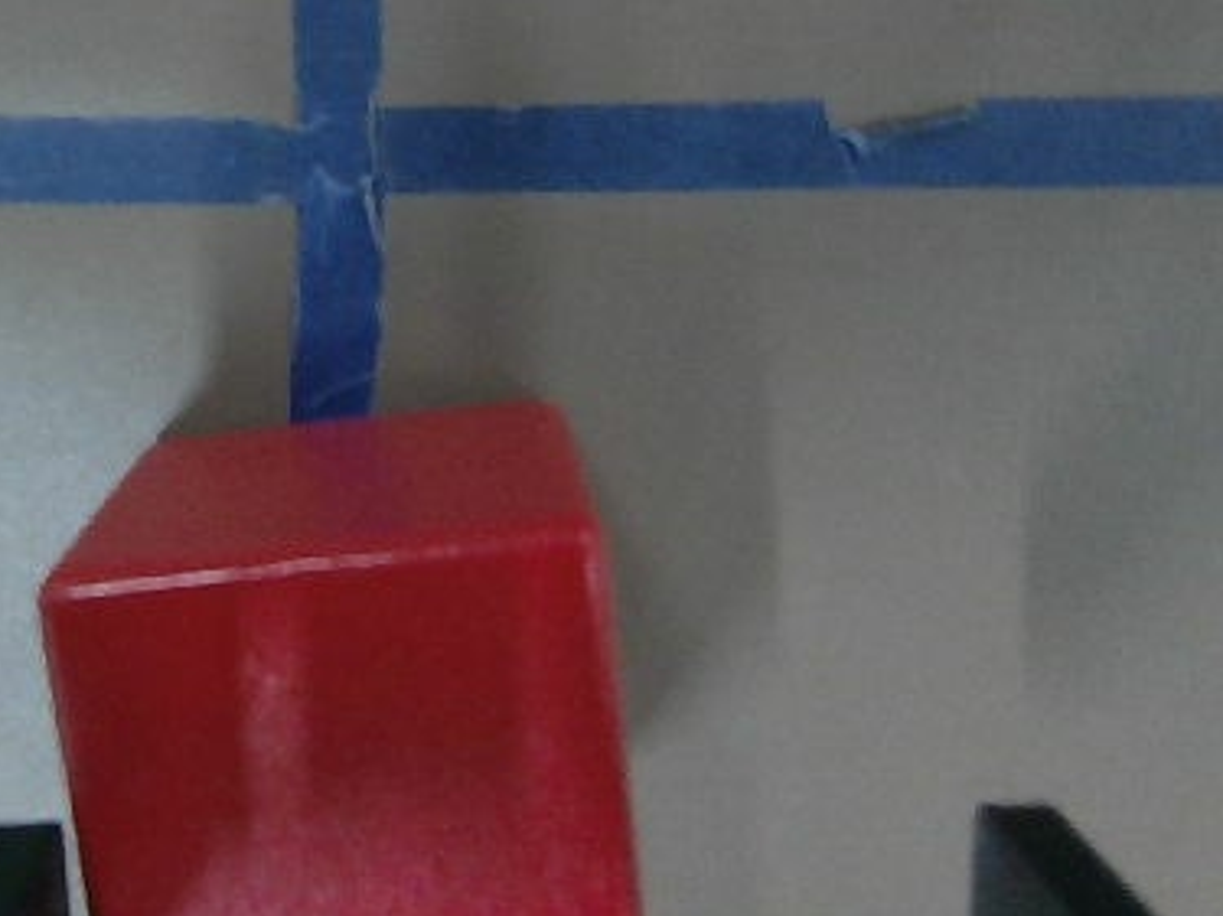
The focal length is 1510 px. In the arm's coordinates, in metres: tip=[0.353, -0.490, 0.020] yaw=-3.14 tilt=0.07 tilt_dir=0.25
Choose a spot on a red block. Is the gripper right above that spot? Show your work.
Red block: pixel (331, 637)
Spot straight below the gripper: (512, 859)
Offset right in the image ≈ -0.016 m
Offset up in the image ≈ 0.034 m
Image right, in the arm's axes = (cos(yaw), sin(yaw)) = (cos(-3.14), sin(-3.14)) = (-1.000, -0.002)
Image up, in the arm's axes = (-sin(yaw), cos(yaw)) = (0.002, -1.000)
Move = offset right · image right + offset up · image up = -0.016 · (-1.000, -0.002) + 0.034 · (0.002, -1.000) = (0.016, -0.034) m
New position = tip + move = (0.353, -0.490) + (0.016, -0.034) = (0.369, -0.524) m
Length of the move = √(0.016² + (-0.034)²) = 0.038 m
Lined up (within 0.02 m)? 0.038 ≥ 0.02, so no
